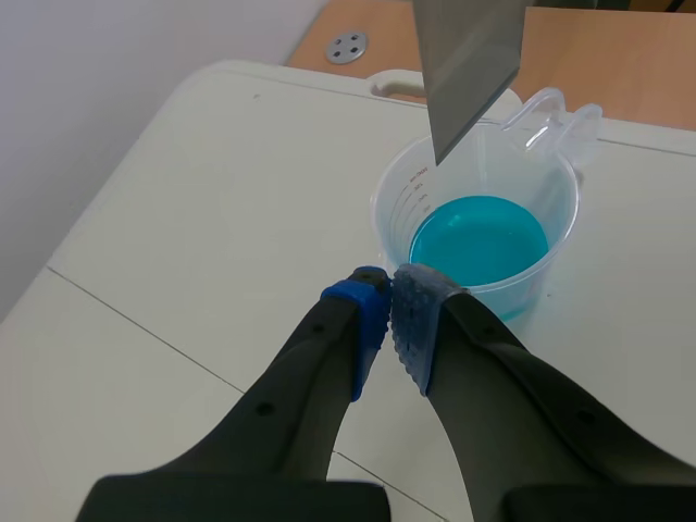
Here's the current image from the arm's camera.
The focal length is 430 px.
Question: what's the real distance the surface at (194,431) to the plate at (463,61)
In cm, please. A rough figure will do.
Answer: The distance is about 27 cm.

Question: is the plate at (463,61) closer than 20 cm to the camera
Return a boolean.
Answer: True

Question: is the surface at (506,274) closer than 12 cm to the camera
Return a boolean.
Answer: False

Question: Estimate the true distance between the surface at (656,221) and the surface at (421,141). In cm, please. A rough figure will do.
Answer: That's roughly 15 cm.

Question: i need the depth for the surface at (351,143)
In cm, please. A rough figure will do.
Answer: Close to 35 cm.

